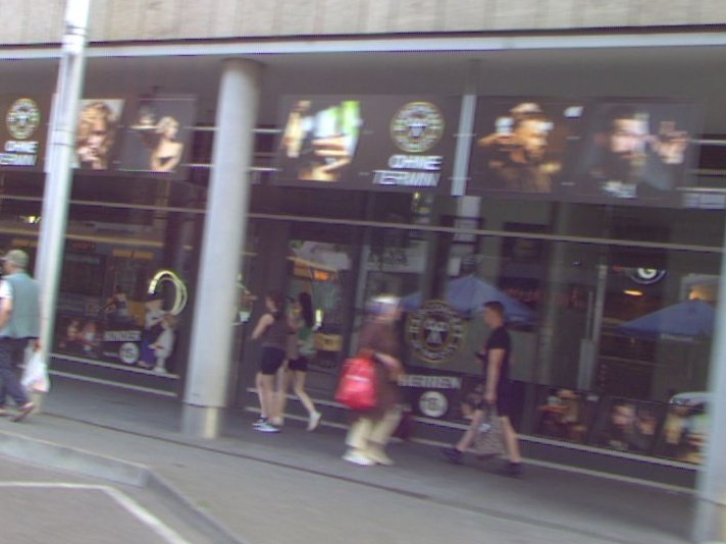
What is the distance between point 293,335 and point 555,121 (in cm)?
411

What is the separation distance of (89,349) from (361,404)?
663 centimetres

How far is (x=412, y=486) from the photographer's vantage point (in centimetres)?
925

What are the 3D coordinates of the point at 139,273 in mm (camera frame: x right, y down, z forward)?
(-3886, 23, 17166)

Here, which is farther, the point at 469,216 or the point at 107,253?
the point at 107,253

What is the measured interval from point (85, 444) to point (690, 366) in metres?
10.1

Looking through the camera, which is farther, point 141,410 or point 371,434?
point 141,410

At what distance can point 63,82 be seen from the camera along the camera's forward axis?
1066cm

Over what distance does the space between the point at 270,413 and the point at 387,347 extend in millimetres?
2085

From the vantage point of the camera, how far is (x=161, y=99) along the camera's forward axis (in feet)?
42.4

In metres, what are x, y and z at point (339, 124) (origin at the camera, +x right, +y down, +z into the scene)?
(-0.25, -1.40, 10.04)

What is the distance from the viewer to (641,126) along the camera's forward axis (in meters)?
8.82

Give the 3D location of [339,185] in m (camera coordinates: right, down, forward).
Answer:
(-0.26, -0.81, 9.98)

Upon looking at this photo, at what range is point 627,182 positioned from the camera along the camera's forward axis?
8.77 meters

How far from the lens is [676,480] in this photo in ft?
37.5

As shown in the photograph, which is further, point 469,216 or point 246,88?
point 469,216

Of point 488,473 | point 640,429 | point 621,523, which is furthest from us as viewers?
point 640,429

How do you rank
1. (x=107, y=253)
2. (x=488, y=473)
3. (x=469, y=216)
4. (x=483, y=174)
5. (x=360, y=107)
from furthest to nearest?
(x=107, y=253) → (x=469, y=216) → (x=488, y=473) → (x=360, y=107) → (x=483, y=174)

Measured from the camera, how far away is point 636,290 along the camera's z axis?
1663cm

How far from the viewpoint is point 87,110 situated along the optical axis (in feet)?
37.4

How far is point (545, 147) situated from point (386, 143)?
1533 millimetres

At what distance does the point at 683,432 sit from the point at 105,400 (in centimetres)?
701

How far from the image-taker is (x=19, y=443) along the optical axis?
8471 mm
